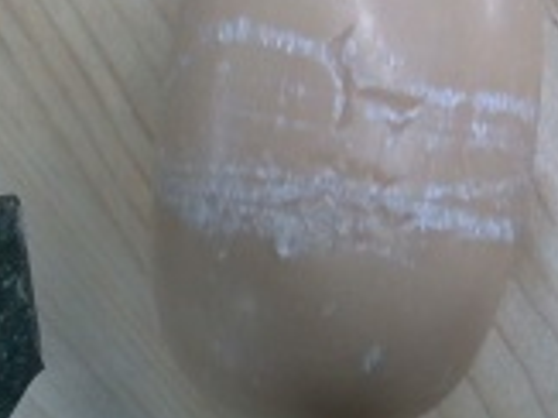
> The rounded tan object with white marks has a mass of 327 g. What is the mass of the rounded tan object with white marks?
Its mass is 327 g.
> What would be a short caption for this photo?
Close-up of a cracked, rounded tan object
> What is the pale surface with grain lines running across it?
It is a wooden surface, such as a tabletop.
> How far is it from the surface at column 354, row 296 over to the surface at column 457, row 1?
1.7 in
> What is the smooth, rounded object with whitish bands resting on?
It is resting on a light wood-grain surface.
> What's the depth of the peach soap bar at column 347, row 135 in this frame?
4.0 in
